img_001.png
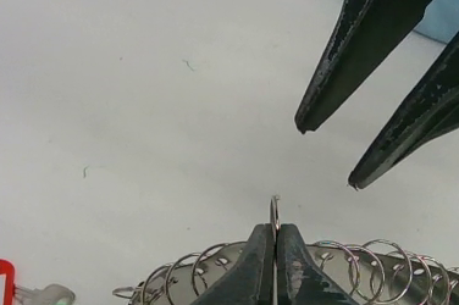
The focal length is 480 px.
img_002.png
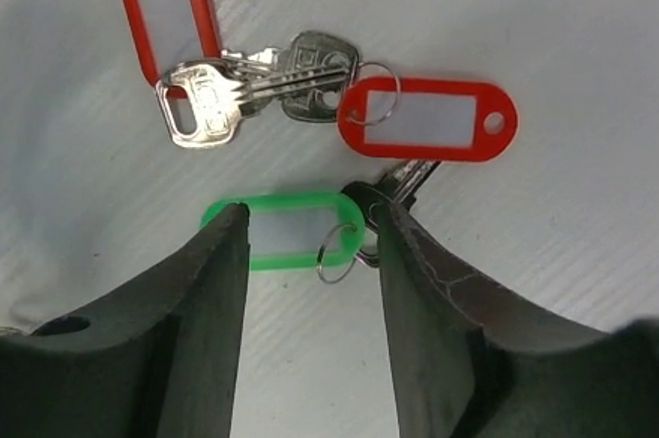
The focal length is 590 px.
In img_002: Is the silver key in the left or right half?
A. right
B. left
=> B
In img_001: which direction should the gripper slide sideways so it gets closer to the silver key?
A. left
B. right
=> A
